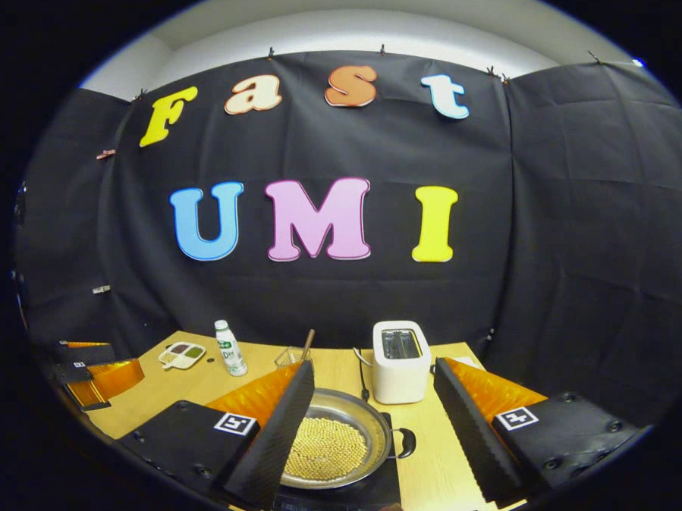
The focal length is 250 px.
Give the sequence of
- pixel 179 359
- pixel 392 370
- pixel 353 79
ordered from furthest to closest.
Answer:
pixel 353 79 > pixel 179 359 > pixel 392 370

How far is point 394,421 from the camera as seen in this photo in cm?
40.7

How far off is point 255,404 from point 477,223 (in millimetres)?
948

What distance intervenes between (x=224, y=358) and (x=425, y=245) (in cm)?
78.7

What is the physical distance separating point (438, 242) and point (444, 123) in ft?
1.783

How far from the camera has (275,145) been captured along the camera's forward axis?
798mm

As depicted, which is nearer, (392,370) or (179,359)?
(392,370)

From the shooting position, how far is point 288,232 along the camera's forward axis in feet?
2.785

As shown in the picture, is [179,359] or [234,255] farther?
[234,255]

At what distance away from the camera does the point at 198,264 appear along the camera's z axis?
2.810 ft

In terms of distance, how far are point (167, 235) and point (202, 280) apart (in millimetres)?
260

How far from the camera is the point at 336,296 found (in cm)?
88.0

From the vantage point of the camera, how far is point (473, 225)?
2.694ft

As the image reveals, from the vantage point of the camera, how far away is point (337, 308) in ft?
2.910

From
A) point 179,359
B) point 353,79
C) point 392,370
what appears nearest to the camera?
point 392,370

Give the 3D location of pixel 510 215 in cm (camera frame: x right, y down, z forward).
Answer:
(68.7, -18.9, 81.2)

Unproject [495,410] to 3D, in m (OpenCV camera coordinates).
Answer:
(0.061, 0.074, 0.066)

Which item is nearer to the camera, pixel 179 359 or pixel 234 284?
pixel 179 359

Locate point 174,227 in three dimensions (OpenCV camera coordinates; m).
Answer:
(-0.671, -0.122, 0.801)

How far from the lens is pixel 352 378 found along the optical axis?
1.972 feet

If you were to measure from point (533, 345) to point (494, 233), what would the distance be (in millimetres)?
541

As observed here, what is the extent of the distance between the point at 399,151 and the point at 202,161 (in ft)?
2.485

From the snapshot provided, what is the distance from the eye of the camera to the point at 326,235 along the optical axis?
84.7 centimetres
